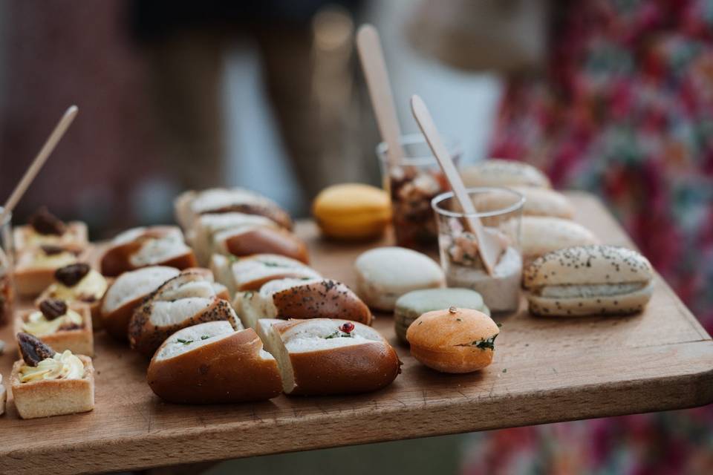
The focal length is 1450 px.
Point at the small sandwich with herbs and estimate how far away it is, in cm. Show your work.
Location: (453, 340)
Endpoints: (406, 338), (495, 341)
Span in pixels = √((495 - 406)² + (341 - 338)²) = 89 px
Real span ≈ 3.8 cm
Depth = focal length · real span / span in pixels = 1450 · 3.8 / 89 = 61.9 cm
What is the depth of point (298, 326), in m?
0.633
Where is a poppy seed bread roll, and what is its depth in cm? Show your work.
Location: (589, 282)
Endpoints: (525, 285), (653, 276)
Span in pixels = √((653 - 525)² + (285 - 276)²) = 128 px
Real span ≈ 6.1 cm
Depth = focal length · real span / span in pixels = 1450 · 6.1 / 128 = 69.1 cm
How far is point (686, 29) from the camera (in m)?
0.889
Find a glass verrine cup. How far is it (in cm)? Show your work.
Location: (466, 245)
Endpoints: (469, 188), (497, 312)
Span in pixels = √((497 - 469)² + (312 - 188)²) = 127 px
Real span ≈ 6.2 cm
Depth = focal length · real span / span in pixels = 1450 · 6.2 / 127 = 70.8 cm
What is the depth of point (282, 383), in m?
0.618
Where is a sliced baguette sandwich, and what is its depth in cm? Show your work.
Location: (330, 357)
Endpoints: (265, 345), (400, 367)
Span in pixels = √((400 - 265)² + (367 - 345)²) = 137 px
Real span ≈ 5.9 cm
Depth = focal length · real span / span in pixels = 1450 · 5.9 / 137 = 62.4 cm
